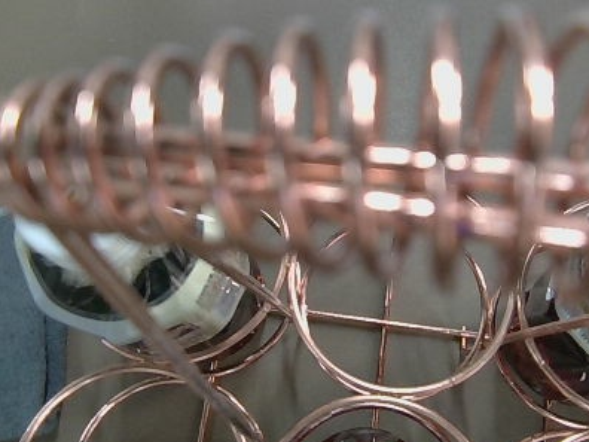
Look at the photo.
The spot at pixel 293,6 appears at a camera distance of 42.4 centimeters.
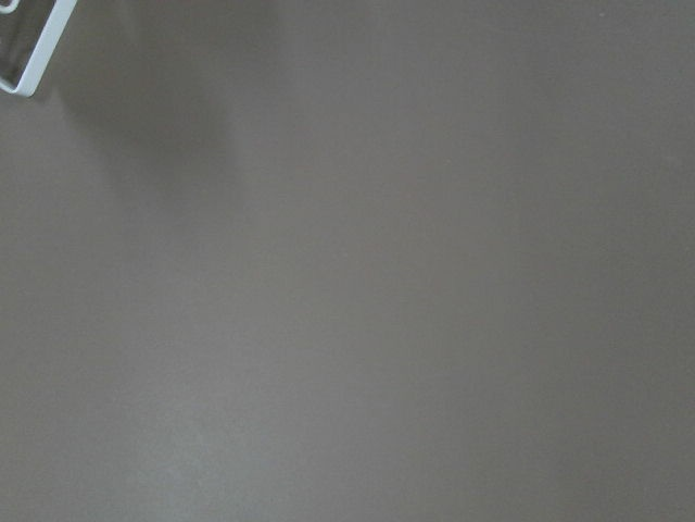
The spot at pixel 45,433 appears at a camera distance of 37.3 centimeters.
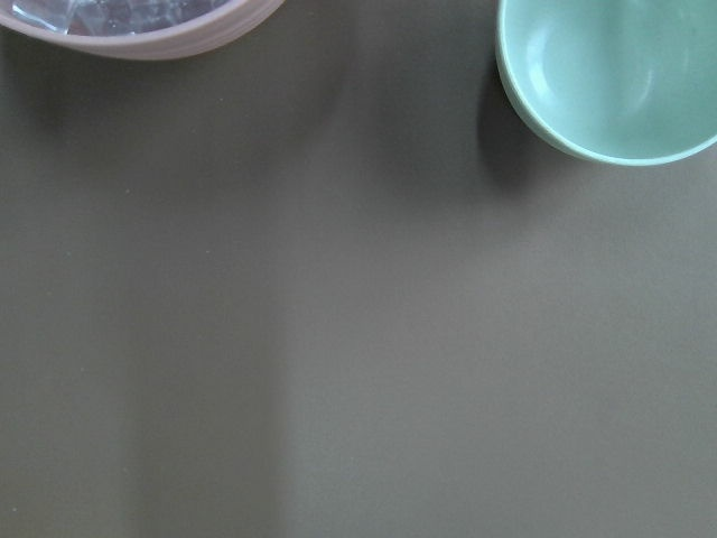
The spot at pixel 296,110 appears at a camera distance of 29.6 centimeters.
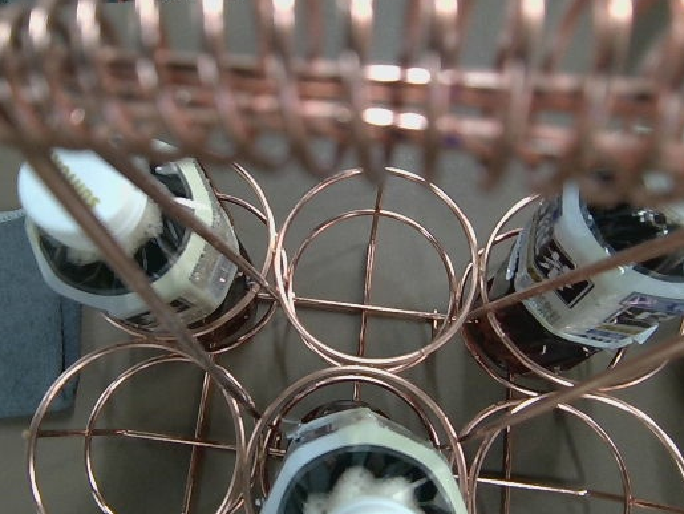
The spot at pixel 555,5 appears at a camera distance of 42.0 centimeters.
